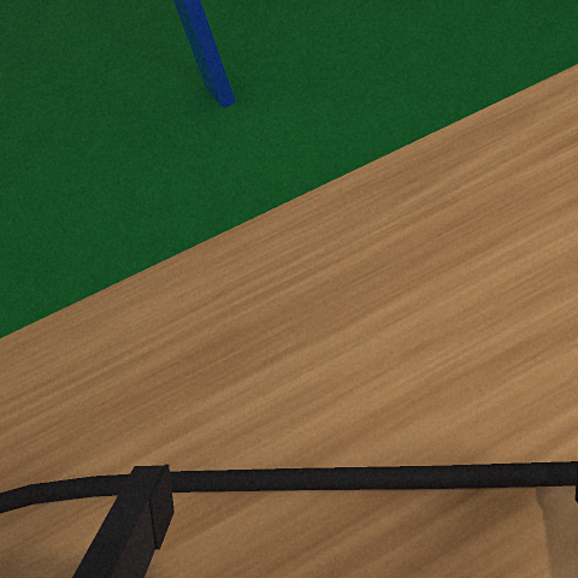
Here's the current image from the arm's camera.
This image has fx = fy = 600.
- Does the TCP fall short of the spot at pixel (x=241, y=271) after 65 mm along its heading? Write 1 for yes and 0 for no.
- 1
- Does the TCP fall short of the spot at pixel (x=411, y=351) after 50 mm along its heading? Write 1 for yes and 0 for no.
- 1
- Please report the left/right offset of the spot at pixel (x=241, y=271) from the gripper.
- left: 2 in
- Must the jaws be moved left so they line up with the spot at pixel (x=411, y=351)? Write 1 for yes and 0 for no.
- 0
